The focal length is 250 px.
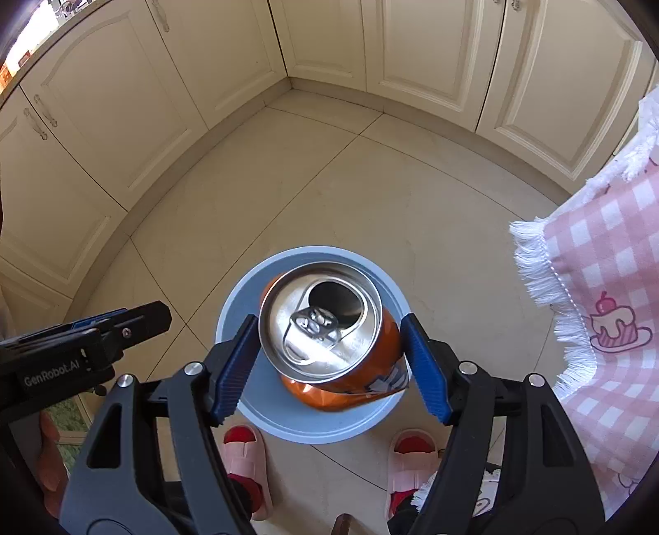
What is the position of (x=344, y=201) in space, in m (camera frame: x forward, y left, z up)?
(0.678, -0.038, 0.141)

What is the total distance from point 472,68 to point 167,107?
36.75 inches

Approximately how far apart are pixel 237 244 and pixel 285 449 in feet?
1.746

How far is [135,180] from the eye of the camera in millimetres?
657

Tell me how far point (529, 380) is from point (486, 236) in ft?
2.075

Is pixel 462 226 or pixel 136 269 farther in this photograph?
pixel 136 269

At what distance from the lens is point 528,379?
0.060 meters

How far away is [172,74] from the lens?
0.544 metres

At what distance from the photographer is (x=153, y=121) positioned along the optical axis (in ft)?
1.957

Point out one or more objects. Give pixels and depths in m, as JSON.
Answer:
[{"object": "can", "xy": [325, 325], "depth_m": 0.099}, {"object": "bin", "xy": [243, 296], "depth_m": 0.319}]

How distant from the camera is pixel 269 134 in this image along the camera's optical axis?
0.864 meters

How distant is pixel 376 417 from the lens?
0.228m

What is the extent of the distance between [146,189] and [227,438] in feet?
2.706

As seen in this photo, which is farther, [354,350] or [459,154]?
[459,154]

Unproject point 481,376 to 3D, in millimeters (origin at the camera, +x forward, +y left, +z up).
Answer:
(67, -50, -41)

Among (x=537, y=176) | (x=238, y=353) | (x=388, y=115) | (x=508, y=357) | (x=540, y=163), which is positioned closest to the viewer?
(x=238, y=353)

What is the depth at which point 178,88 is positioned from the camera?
597 mm

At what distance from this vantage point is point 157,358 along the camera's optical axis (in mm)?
541
